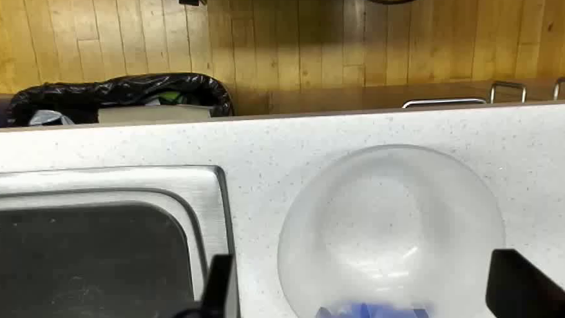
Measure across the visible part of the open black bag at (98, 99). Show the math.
Physical size: about 37.1 cm
Opposite edges: (9, 104), (228, 92)
Size in pixels = sqrt((228 - 9)^2 + (104 - 92)^2) = 219 px
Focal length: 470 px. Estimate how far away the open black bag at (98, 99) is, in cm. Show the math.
Distance = focal length * physical size / size in pixels = 470 * 37.1 / 219 = 79.6 cm
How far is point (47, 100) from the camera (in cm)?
79.4
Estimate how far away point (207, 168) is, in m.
0.465
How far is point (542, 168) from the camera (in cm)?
49.0
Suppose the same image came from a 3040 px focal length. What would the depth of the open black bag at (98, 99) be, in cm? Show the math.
Distance = focal length * physical size / size in pixels = 3040 * 37.1 / 219 = 515.0 cm
